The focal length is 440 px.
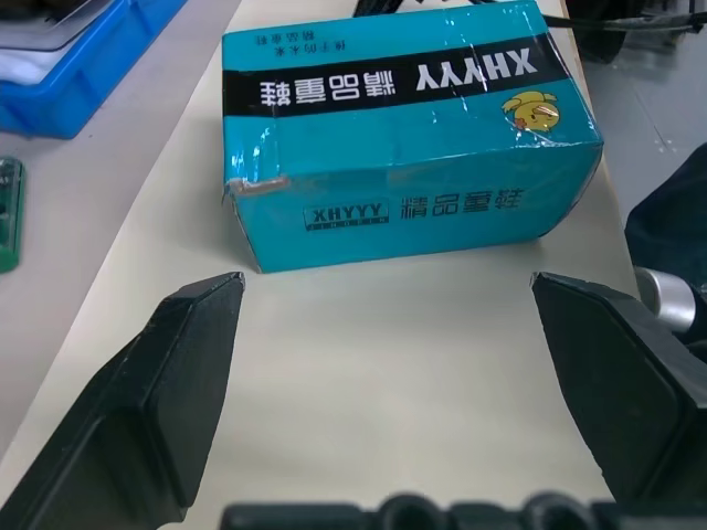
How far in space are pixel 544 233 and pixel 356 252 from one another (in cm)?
12.9

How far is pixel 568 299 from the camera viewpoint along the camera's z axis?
0.282 ft

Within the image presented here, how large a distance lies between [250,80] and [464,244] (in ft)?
0.563

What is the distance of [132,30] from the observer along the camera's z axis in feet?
1.444

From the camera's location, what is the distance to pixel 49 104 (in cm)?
35.4

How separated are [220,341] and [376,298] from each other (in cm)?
20.1

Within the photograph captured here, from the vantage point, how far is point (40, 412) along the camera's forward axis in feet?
0.855

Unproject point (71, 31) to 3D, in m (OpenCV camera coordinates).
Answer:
(-0.283, -0.238, 0.435)

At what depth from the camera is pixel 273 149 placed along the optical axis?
0.241 metres

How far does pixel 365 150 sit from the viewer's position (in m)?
0.239

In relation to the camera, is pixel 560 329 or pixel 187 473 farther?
pixel 560 329

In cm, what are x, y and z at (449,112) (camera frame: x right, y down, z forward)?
(5.5, -8.9, 24.8)

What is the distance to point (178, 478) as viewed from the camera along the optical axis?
6.6cm

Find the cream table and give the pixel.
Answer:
(387, 377)

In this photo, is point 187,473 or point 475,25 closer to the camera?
point 187,473

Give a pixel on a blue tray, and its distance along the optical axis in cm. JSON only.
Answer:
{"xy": [77, 66], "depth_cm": 37.2}

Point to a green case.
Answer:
[9, 211]

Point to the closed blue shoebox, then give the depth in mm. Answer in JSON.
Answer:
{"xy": [403, 145], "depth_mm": 239}

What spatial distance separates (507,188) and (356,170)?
0.300 feet

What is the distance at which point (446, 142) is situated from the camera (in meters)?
0.238

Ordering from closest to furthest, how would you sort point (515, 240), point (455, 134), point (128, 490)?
point (128, 490), point (455, 134), point (515, 240)
